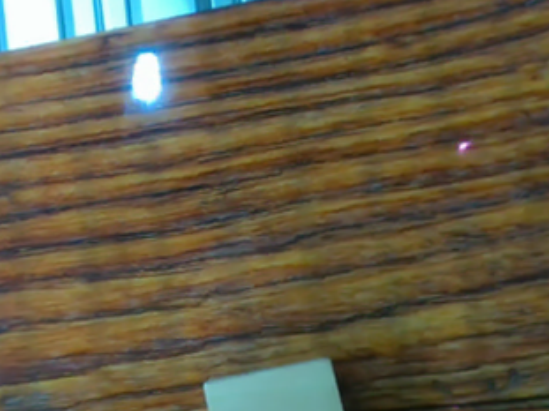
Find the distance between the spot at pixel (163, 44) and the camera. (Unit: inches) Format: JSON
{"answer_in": 18}
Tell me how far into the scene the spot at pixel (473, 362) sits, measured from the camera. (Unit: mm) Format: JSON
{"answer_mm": 432}
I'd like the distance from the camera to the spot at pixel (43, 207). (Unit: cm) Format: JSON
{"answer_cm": 44}
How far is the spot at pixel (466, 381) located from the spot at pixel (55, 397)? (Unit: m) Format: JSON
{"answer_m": 0.22}
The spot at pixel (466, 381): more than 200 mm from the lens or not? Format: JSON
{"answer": true}
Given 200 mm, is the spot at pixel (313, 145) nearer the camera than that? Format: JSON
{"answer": false}
